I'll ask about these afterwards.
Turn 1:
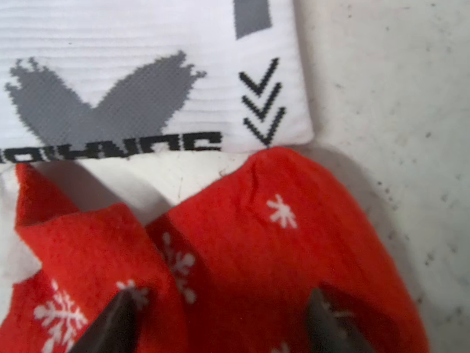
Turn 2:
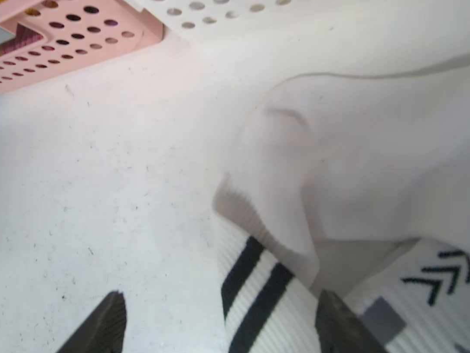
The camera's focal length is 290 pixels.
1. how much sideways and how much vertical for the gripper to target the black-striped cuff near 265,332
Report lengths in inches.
right by 0.8 in; down by 1.7 in
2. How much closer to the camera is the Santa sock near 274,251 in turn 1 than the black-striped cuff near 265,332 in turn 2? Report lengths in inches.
1.7 in
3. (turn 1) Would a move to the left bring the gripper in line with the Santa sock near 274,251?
no
